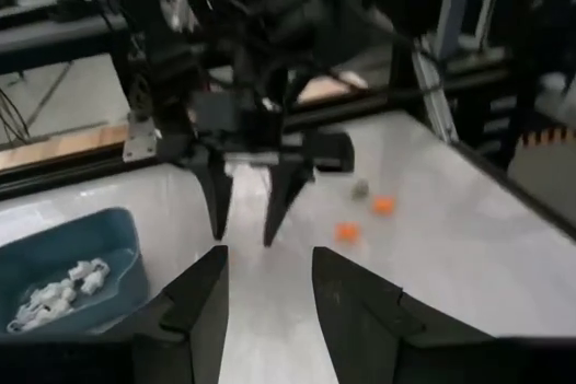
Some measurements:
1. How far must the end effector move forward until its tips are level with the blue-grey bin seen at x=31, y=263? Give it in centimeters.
23.0 centimetres
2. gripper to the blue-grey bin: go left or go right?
left
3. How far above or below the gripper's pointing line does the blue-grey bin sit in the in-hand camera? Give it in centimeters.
down: 13.4 centimetres
